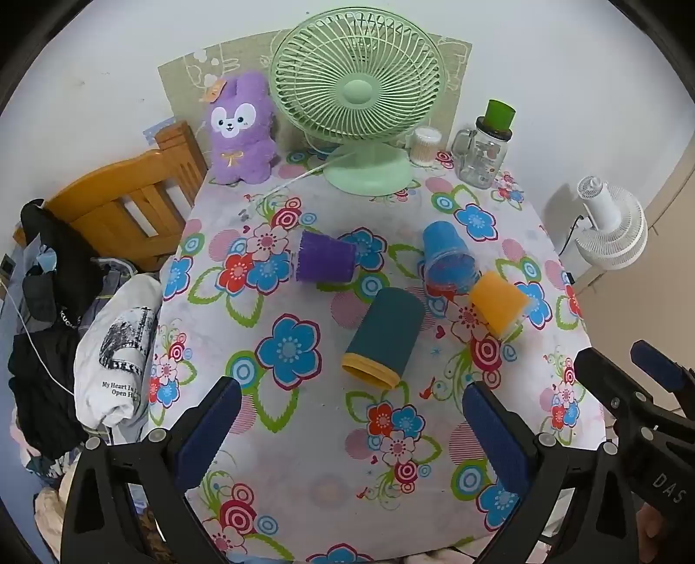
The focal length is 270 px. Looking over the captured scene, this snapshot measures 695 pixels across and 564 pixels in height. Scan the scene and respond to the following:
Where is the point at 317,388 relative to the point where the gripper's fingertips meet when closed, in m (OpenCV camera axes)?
(-0.038, 0.069, 0.175)

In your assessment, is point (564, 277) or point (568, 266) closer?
point (564, 277)

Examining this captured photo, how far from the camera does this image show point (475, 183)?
459 millimetres

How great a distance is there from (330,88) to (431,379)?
0.37 meters

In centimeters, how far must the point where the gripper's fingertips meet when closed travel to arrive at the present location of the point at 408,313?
18.1

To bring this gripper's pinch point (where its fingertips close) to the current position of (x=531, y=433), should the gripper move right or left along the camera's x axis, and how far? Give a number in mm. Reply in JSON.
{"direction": "right", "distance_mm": 62}

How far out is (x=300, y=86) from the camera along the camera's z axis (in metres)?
0.24

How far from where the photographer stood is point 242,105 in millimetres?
344

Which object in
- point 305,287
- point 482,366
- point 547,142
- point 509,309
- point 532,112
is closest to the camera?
point 509,309

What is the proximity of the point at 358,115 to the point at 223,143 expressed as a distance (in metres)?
0.27

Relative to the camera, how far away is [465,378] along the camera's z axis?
1.013 feet

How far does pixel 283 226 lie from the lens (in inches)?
16.33

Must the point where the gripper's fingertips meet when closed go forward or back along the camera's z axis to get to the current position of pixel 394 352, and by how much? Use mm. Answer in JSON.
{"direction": "forward", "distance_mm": 143}

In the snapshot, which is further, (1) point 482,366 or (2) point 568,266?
(2) point 568,266

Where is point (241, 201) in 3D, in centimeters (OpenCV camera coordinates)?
(-20.2, -18.7, 44.4)

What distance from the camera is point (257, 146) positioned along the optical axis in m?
0.40

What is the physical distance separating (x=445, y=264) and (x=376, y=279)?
99 mm

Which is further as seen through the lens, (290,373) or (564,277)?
(564,277)

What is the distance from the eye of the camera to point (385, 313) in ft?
0.96

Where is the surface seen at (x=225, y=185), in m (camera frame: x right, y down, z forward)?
(-0.257, -0.241, 0.470)

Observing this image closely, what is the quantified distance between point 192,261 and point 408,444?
0.42 m

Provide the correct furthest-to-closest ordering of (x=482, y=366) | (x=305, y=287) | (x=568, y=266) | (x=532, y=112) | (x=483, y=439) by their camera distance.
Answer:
1. (x=568, y=266)
2. (x=532, y=112)
3. (x=305, y=287)
4. (x=482, y=366)
5. (x=483, y=439)

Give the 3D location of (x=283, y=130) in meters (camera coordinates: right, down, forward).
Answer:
(-0.140, -0.363, 0.469)

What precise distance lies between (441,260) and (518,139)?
1.618ft

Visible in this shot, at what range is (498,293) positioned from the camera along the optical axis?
30.1 cm

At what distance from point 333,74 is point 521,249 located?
16.14 inches

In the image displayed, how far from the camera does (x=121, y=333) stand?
417 mm
